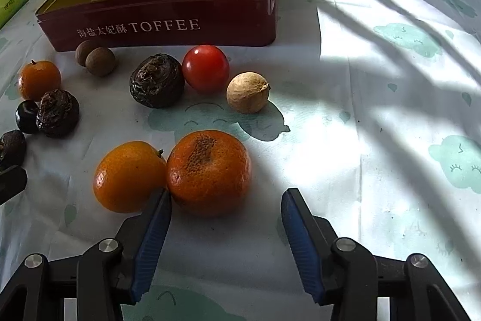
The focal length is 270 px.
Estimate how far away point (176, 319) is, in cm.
10.3
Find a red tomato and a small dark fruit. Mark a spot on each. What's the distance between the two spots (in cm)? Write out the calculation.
Red tomato: at (204, 66), depth ≈ 15.8 cm
Small dark fruit: at (156, 83), depth ≈ 15.9 cm
Difference across the image ≈ 3.1 cm
Depth difference = 15.9 - 15.8 = 0.1 cm
Distance = √(difference across the image² + depth difference²) = √(3.1² + 0.1²) = 3.1 cm
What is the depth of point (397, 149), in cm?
13.5
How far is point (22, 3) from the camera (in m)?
0.36
